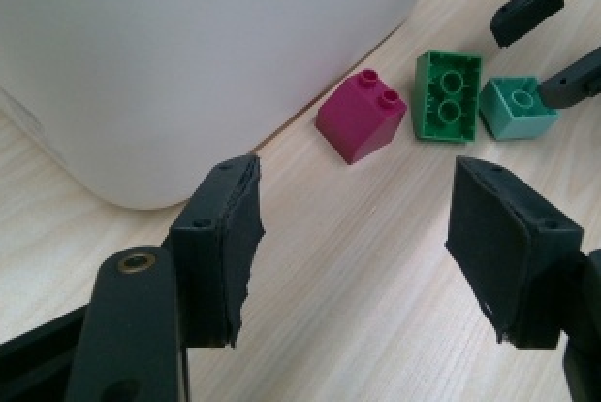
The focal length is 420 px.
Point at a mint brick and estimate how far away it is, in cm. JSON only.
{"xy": [518, 109], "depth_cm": 23.9}
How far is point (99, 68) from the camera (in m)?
0.115
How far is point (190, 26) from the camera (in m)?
0.122
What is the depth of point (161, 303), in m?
0.060
